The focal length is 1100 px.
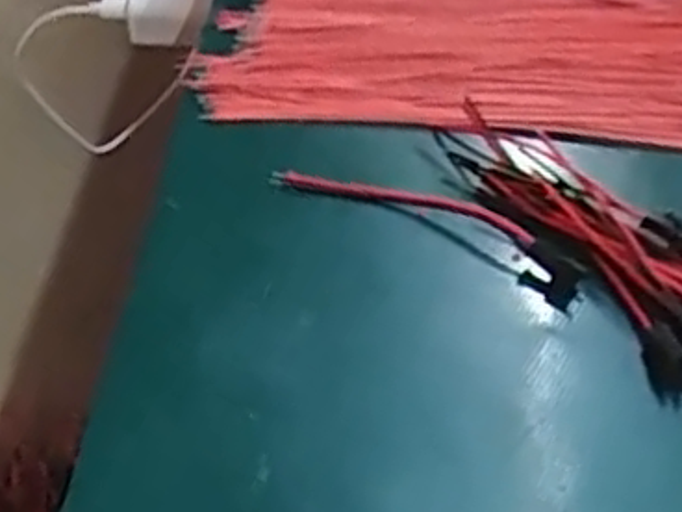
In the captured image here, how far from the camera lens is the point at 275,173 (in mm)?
353

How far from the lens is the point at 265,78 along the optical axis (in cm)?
38.2

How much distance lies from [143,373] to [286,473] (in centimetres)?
4.7

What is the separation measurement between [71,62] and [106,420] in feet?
3.013

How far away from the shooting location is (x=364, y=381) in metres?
0.301

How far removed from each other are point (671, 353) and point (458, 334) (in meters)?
0.057

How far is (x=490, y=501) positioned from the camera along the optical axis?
0.273m

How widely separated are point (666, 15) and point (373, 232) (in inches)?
6.67

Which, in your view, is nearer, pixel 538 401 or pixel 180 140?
pixel 538 401

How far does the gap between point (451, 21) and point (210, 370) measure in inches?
6.95

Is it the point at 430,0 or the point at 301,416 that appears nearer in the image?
the point at 301,416

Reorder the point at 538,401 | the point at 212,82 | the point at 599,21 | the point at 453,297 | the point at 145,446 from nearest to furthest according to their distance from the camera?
the point at 145,446, the point at 538,401, the point at 453,297, the point at 212,82, the point at 599,21

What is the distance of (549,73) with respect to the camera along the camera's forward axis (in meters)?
0.405

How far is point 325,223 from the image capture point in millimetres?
347

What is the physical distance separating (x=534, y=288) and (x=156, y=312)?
113 mm

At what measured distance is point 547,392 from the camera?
303 mm

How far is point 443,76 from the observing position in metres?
0.392

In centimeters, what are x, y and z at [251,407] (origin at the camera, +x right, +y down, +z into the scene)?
(-2.4, 4.0, 28.9)

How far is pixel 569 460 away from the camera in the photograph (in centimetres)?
28.7

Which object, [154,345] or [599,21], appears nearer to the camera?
[154,345]

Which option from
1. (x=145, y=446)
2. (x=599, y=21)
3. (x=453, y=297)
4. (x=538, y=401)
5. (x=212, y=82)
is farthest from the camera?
(x=599, y=21)

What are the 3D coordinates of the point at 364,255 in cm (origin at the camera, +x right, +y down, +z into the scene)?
(0.7, 0.0, 33.8)

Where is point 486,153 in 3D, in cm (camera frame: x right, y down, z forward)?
(4.7, -3.3, 36.5)
